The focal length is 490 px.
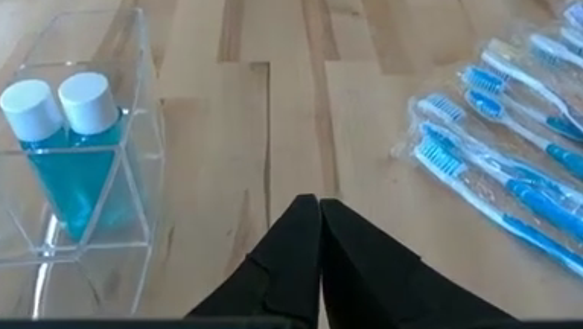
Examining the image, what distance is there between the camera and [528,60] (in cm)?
38.0

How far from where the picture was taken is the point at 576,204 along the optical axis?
28.4 cm

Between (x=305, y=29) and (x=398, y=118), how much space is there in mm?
132

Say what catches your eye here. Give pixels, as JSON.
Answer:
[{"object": "clear holder", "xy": [64, 182]}]

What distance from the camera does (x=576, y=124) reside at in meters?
0.331

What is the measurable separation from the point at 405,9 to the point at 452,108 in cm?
15.6

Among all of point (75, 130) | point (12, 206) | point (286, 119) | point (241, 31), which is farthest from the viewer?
point (241, 31)

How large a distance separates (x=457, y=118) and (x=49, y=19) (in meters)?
0.368

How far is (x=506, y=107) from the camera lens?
348 millimetres

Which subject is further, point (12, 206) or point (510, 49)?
point (510, 49)

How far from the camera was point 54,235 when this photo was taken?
278 millimetres

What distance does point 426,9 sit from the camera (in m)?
0.455

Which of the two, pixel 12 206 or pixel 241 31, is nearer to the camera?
pixel 12 206

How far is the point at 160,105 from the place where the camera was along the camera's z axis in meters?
0.356

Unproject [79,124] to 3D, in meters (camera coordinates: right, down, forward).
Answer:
(-0.097, -0.019, 0.221)

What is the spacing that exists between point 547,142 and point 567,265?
9.6 centimetres

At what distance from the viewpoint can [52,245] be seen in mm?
273

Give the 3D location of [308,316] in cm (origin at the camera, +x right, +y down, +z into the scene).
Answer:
(0.2, 1.9, 6.3)
